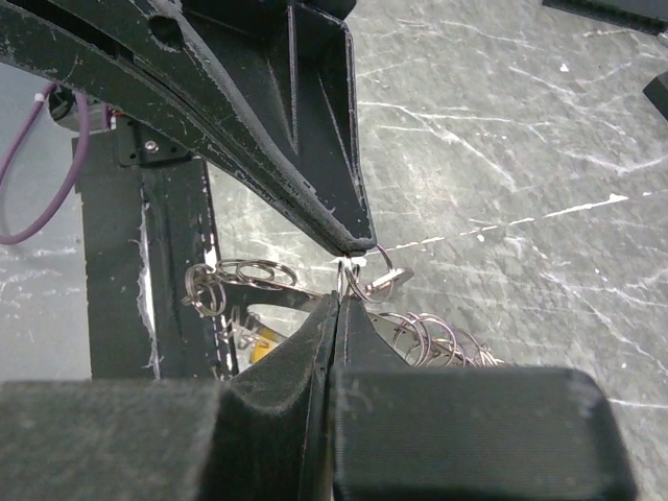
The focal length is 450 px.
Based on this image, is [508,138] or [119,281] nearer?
[119,281]

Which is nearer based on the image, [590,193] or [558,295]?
[558,295]

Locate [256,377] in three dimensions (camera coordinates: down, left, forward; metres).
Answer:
(0.023, 0.014, 0.082)

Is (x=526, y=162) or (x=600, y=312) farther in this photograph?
(x=526, y=162)

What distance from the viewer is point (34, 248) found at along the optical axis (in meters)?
0.438

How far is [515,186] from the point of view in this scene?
18.58 inches

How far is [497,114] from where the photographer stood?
1.652 feet

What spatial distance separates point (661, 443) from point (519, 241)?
0.717 ft

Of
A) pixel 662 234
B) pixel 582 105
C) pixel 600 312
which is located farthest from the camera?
pixel 582 105

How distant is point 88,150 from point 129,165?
0.162 ft

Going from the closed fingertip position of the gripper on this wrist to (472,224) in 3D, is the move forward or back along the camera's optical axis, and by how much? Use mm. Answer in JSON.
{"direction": "forward", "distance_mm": 306}

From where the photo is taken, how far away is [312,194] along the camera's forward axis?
133 millimetres

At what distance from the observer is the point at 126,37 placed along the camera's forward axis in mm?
118

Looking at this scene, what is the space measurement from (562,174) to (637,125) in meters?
0.125

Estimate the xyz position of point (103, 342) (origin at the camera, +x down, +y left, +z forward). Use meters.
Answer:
(0.081, 0.200, 0.406)

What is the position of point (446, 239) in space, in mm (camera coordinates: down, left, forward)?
(-11, -113, 449)

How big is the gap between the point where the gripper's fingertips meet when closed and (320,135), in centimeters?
5.6

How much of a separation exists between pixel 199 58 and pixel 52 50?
4.1cm

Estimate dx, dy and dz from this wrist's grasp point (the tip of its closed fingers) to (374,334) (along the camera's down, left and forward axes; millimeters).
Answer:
(2, -6, -43)

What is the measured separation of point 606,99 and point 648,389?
33.1cm

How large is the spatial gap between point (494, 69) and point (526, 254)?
0.769ft

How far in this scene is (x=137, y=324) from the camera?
1.354ft

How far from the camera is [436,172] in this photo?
47.6cm

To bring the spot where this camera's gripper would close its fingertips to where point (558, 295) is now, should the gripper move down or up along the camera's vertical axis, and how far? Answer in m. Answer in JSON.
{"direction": "down", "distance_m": 0.026}

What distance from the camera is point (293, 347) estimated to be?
0.099 meters

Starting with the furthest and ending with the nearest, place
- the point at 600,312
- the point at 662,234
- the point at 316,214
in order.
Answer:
the point at 662,234, the point at 600,312, the point at 316,214

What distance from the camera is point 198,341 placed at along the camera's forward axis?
0.410 metres
